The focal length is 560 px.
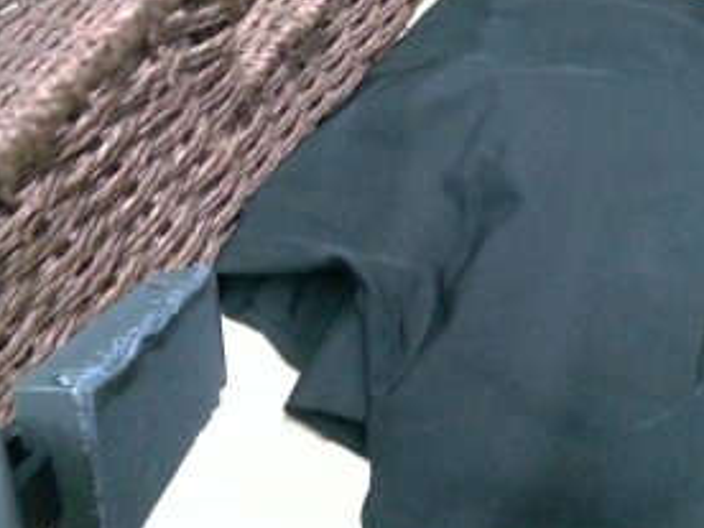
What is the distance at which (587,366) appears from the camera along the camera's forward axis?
0.164 m

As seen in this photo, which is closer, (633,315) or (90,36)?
(90,36)

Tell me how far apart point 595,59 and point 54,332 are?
0.764 feet

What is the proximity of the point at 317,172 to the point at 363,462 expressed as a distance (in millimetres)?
116

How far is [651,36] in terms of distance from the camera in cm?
24.0

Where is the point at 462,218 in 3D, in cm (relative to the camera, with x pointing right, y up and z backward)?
(4.3, 1.8, -21.1)

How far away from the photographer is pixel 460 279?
0.189m

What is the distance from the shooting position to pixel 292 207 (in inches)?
8.92

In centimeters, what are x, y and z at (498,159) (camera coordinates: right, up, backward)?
(5.7, 4.0, -20.9)

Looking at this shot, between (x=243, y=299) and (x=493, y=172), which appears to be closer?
(x=493, y=172)

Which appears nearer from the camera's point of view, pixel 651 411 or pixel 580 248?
pixel 651 411

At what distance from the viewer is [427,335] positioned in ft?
0.622

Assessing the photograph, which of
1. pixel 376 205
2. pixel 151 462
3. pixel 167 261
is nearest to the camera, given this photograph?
pixel 151 462

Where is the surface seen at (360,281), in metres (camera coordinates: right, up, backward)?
(0.004, -0.006, -0.199)

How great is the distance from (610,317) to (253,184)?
0.483 ft

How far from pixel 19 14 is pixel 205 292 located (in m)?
0.385

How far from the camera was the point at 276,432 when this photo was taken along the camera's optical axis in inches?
8.36

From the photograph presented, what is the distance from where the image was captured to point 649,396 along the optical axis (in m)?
0.156

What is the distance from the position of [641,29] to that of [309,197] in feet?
0.572

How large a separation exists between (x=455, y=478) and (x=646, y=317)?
0.259 ft

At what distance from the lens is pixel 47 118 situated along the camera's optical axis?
0.467ft

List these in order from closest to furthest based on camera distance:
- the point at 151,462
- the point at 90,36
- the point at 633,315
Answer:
the point at 151,462
the point at 90,36
the point at 633,315

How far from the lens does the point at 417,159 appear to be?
22.8cm
